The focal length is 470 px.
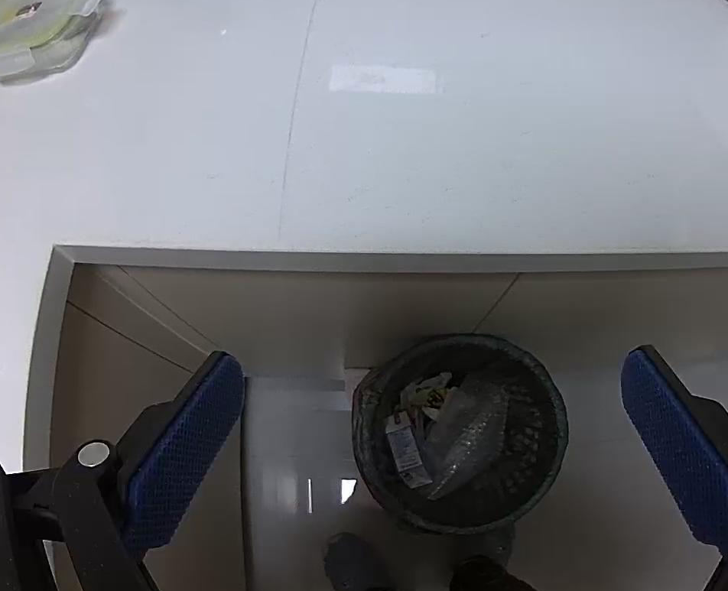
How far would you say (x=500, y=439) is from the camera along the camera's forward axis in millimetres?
739

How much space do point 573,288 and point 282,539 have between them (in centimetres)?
91.0

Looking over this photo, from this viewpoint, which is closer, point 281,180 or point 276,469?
point 281,180

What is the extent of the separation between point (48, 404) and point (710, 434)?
1.403ft

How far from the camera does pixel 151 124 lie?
1.231 feet

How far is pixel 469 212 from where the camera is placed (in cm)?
34.3

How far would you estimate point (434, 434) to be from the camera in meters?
0.762

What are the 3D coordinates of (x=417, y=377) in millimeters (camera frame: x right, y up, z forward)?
(82, -132, 746)

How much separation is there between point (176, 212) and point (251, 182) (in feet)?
0.215

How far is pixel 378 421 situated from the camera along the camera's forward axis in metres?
0.664

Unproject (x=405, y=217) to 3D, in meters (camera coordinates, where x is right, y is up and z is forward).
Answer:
(0.030, 0.057, 0.342)

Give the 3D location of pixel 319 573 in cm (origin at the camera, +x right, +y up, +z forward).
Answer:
(-12.7, -66.7, 98.4)

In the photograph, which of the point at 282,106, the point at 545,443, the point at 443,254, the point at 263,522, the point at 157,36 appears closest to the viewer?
the point at 443,254

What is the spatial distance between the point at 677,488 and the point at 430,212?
0.288 meters

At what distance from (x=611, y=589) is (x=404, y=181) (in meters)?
1.206

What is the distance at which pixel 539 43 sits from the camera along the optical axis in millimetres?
406

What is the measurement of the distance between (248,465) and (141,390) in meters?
0.573

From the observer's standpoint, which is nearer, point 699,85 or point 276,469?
point 699,85

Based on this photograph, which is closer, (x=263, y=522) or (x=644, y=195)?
(x=644, y=195)

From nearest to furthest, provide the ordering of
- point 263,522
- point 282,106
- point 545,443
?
point 282,106 < point 545,443 < point 263,522

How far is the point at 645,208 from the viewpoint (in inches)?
13.51

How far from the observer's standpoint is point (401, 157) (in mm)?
359

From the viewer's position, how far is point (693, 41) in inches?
16.62
